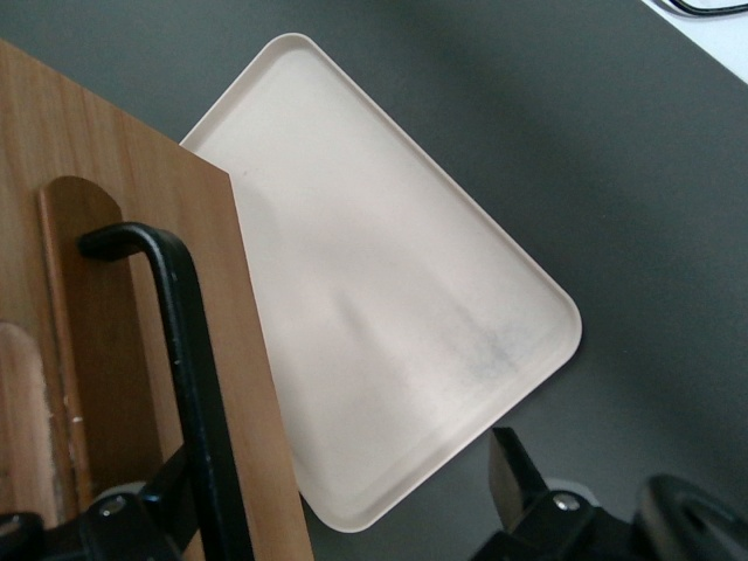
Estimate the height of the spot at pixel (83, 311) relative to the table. 10.3 in
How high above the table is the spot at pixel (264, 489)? 7.5 in
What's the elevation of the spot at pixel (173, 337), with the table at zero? 10.4 in
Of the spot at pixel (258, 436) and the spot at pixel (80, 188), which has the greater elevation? the spot at pixel (80, 188)
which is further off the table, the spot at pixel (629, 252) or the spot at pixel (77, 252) the spot at pixel (77, 252)
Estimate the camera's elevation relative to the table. 14.5 in
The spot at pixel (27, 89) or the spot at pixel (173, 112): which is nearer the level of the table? the spot at pixel (173, 112)
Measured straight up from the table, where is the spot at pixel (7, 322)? 11.0 in
